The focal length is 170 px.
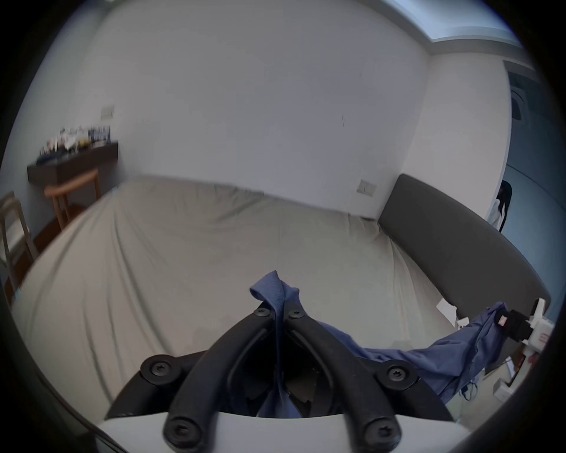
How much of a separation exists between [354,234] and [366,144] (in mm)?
684

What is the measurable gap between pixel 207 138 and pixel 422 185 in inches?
59.60

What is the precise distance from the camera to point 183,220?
0.65 metres

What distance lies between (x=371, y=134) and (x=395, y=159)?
0.33 m

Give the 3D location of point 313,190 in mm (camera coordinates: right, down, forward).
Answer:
(222, -270, 1193)

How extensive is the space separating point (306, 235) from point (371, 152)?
0.86 m

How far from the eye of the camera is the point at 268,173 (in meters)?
1.09

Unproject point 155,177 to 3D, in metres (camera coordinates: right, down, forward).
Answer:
(-0.906, -0.353, 0.928)

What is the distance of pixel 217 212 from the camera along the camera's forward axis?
2.590ft

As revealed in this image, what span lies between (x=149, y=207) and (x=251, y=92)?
0.87 m

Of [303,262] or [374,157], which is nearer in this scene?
[303,262]

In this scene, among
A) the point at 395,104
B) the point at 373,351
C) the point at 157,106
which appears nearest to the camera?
the point at 373,351

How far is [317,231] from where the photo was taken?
0.92m

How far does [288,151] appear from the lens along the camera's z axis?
103.1cm

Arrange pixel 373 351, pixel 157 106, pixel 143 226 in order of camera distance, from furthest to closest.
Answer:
pixel 157 106 → pixel 143 226 → pixel 373 351

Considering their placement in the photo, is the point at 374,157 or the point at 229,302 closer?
the point at 229,302

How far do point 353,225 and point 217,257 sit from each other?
952mm

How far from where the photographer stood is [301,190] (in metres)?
1.19

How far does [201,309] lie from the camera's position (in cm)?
36.7

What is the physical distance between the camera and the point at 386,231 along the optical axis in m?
1.23

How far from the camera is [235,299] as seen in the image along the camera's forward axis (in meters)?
0.43

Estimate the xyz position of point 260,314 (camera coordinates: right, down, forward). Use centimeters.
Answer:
(-1.3, 4.9, 8.6)
